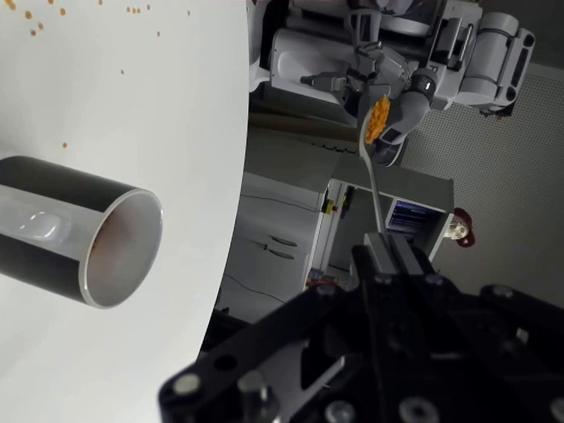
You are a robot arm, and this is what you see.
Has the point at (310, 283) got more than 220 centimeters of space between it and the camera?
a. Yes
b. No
a
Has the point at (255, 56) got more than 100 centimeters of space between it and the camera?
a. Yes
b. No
a
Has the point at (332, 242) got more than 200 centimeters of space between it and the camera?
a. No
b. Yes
b
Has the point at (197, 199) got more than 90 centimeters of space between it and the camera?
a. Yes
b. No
b
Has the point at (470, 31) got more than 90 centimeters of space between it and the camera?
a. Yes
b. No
a
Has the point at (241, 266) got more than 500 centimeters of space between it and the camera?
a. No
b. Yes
a
